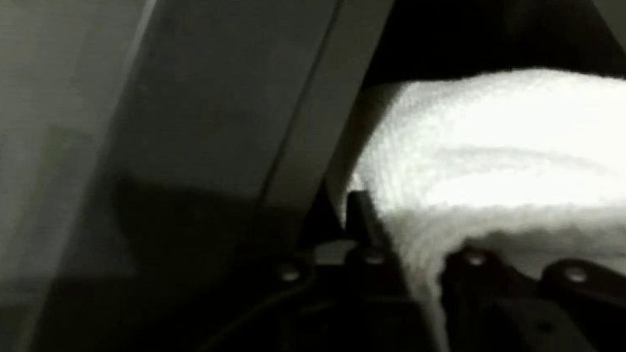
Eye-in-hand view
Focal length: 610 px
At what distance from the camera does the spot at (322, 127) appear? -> roughly 5.0 inches
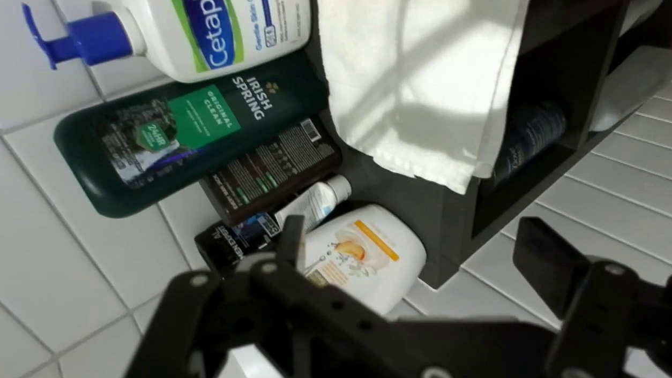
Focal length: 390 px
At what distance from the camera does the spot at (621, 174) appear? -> roughly 20.1 inches
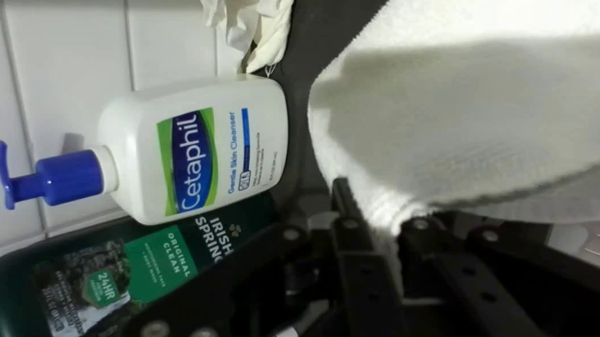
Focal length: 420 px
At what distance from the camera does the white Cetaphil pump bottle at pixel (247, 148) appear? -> roughly 12.8 inches
